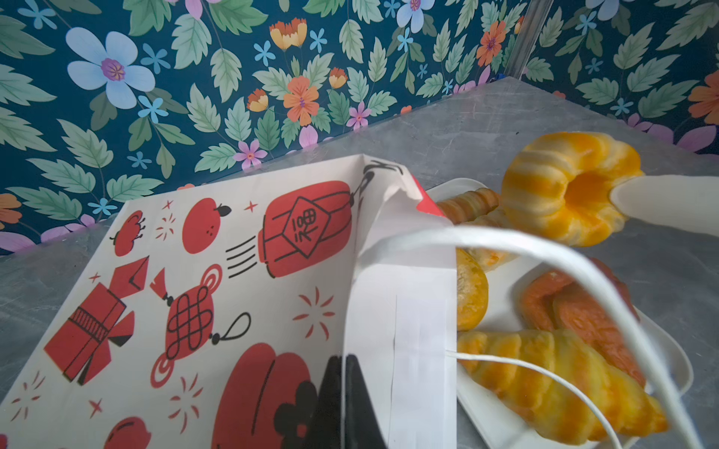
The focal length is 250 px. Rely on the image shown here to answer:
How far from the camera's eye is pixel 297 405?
0.340ft

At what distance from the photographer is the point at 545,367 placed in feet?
0.642

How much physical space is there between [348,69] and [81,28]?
37.3 centimetres

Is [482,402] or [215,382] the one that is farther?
[482,402]

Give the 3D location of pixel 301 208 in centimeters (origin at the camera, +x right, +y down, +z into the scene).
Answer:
(-2.7, -1.1, 15.7)

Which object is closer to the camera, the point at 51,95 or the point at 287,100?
the point at 51,95

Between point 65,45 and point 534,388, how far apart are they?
1.951 feet

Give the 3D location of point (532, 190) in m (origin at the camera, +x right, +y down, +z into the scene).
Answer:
(0.153, -0.029, 0.204)

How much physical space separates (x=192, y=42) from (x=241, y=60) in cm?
6.6

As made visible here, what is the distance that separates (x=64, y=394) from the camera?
15.5cm

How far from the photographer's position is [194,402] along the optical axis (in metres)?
0.124

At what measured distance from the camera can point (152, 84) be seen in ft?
1.185

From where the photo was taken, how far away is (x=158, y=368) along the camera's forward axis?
5.57 inches

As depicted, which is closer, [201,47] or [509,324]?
[509,324]

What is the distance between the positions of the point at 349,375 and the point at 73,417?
0.596 ft

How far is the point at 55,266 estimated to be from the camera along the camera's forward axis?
1.187 ft

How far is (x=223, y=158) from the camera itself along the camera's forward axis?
1.540 feet

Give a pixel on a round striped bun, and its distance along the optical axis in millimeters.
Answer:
(564, 186), 194 millimeters
